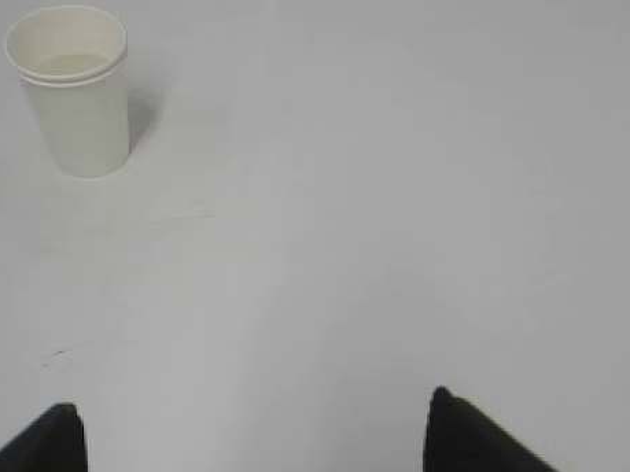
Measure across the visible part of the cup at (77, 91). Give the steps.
Real size ≈ 5.8 cm
Edges: (25, 93), (126, 90)
Apparent size = √((126 - 25)² + (93 - 90)²) = 101 px
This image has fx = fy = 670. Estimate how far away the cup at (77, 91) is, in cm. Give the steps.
Distance from the camera = focal length · real size / apparent size = 670 · 5.8 / 101 = 38.5 cm
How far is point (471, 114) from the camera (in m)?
0.503
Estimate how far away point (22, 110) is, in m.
0.486
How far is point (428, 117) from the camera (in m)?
0.500
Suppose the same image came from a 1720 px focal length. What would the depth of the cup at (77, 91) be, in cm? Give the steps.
Distance from the camera = focal length · real size / apparent size = 1720 · 5.8 / 101 = 98.8 cm
